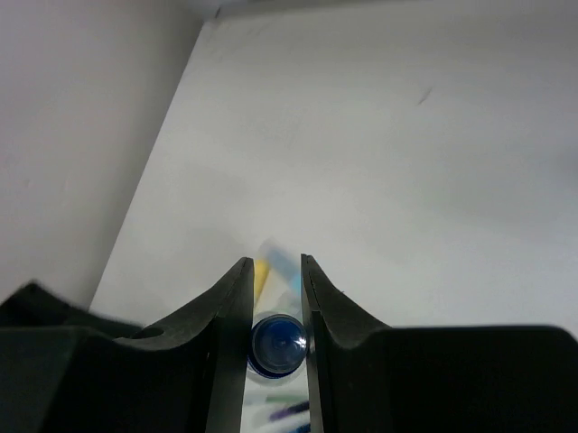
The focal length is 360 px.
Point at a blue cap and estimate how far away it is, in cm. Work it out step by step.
Location: (277, 352)
Edge pixels: (277, 314), (277, 377)
Span in the image = 377 − 314 = 63 px
Actual span ≈ 2.0 cm
Distance = focal length × actual span / span in the image = 360 × 2.0 / 63 = 11.4 cm
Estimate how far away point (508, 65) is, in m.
0.327
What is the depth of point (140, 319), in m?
0.614
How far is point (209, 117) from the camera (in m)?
0.625
